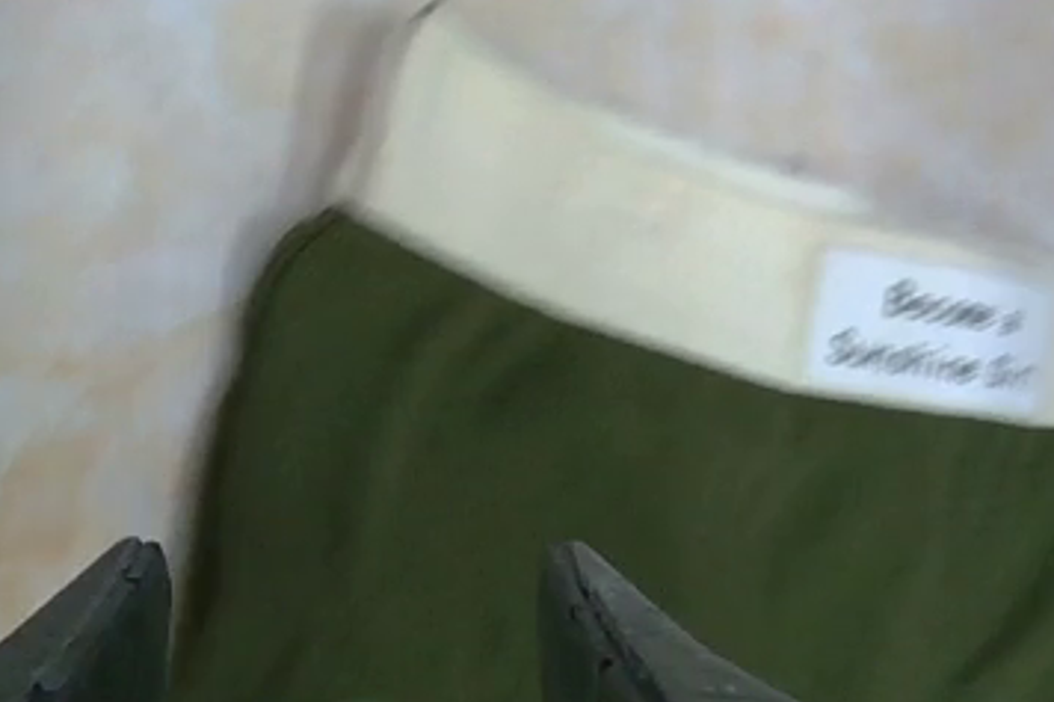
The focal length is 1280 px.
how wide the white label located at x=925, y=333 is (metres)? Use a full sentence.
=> The width across the white label located at x=925, y=333 works out to 0.031m.
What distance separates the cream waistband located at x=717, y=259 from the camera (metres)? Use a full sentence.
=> The camera is separated from the cream waistband located at x=717, y=259 by 0.261m.
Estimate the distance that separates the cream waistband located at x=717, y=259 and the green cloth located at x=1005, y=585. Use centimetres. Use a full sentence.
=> Measured point to point, the cream waistband located at x=717, y=259 and the green cloth located at x=1005, y=585 are 10.6cm apart.
